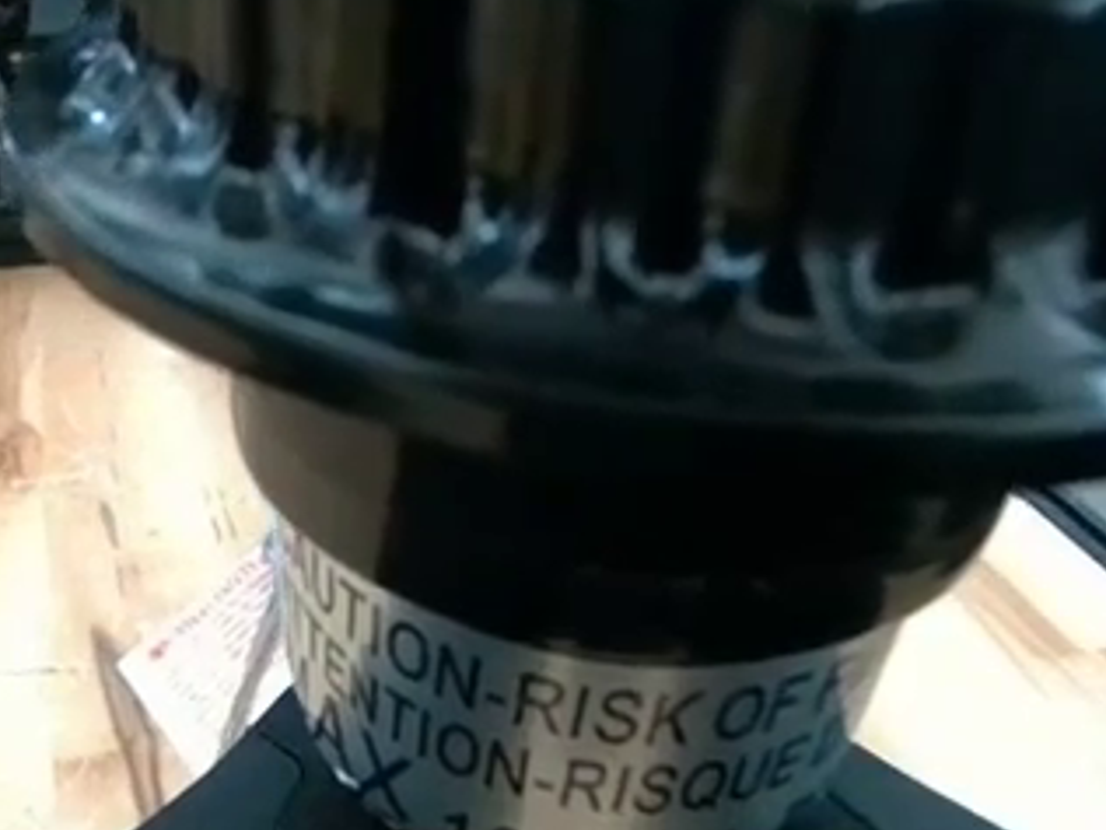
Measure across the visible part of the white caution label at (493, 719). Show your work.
Actual size: about 3.0 cm
Edges: (295, 686), (826, 775)
Size in pixels = sqrt((826 - 295)^2 + (775 - 686)^2) = 538 px
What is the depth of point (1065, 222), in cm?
4.3
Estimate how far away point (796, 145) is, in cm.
4.2
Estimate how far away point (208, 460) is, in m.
0.332
